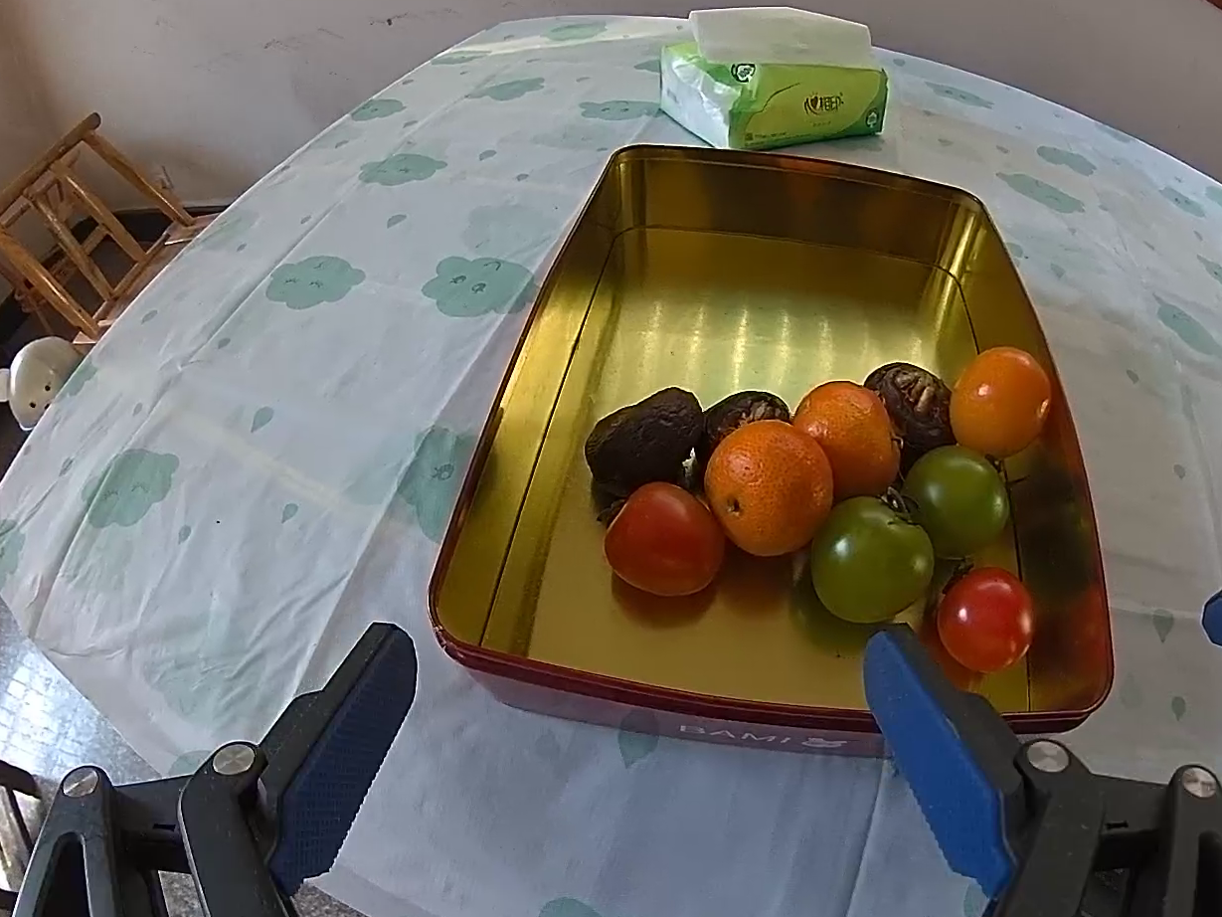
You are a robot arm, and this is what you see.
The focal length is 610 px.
Suppose something hits the red tomato at 662,542 on the side next to the green tomato at 872,560. Does the red tomato at 662,542 move left or right in the image?

Left.

If objects were handed over in order from the top of the image to the bottom, which of the green tissue pack at 734,102 or the red tomato at 662,542 would be handed over first?

The green tissue pack.

If some code reports x(the green tomato at 872,560) > x(the red tomato at 662,542) for this photo, which way across the image, right or left, does its x-axis run?

Right.

With depth measured from the camera, does `depth(the green tissue pack at 734,102) > depth(the red tomato at 662,542)` hold?

Yes.

